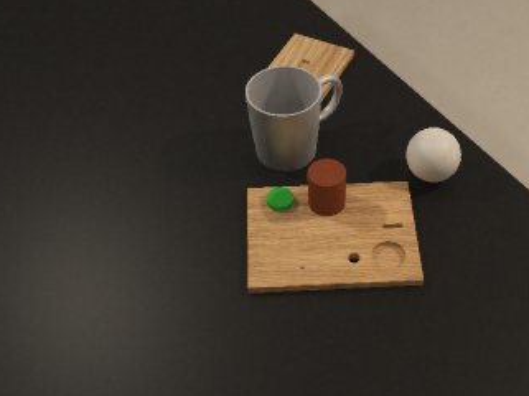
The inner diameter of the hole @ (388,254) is 0.037 m.
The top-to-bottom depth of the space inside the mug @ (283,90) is 0.092 m.
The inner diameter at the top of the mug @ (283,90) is 0.082 m.
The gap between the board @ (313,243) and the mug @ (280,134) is 0.032 m.
